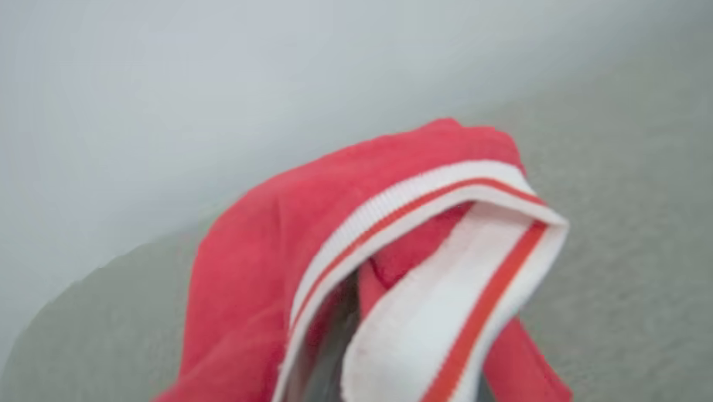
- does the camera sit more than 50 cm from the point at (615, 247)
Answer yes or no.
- No
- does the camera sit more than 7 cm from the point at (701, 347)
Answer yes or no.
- Yes
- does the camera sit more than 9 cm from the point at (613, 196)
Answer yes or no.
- Yes
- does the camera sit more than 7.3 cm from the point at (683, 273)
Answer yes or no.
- Yes
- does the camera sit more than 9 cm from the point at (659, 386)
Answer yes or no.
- Yes
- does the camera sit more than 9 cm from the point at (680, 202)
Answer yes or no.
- Yes
